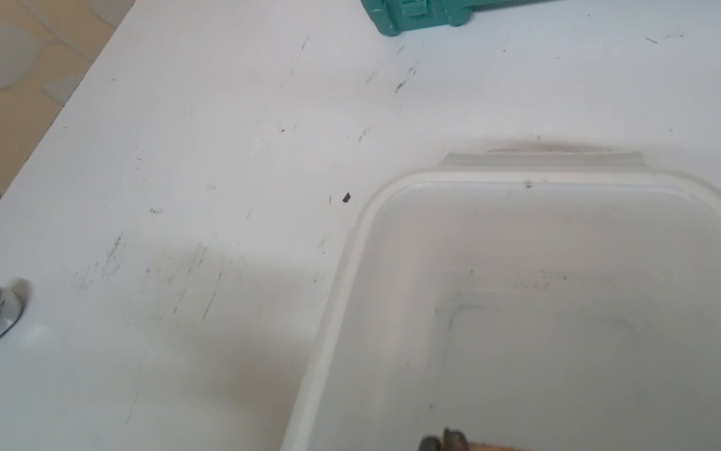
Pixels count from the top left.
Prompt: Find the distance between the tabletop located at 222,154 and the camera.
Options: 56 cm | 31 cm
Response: 31 cm

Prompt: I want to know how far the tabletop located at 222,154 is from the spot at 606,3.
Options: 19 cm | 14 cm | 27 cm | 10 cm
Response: 27 cm

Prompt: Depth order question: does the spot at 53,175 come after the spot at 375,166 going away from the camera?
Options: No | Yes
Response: Yes

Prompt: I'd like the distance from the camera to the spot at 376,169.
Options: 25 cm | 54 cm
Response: 25 cm

